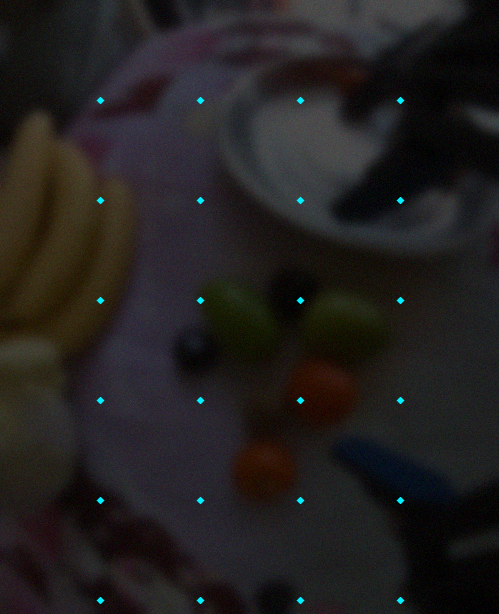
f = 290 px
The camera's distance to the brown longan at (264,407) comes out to six inches.
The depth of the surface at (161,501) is six inches.
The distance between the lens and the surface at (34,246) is six inches.
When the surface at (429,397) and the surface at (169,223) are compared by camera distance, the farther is the surface at (169,223).
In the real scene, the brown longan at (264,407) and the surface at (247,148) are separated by seven inches, point to point.
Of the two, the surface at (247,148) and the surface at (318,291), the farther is the surface at (247,148).
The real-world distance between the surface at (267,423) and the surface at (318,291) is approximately three inches.
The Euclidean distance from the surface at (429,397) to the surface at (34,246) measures eleven inches.
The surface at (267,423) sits six inches from the camera.
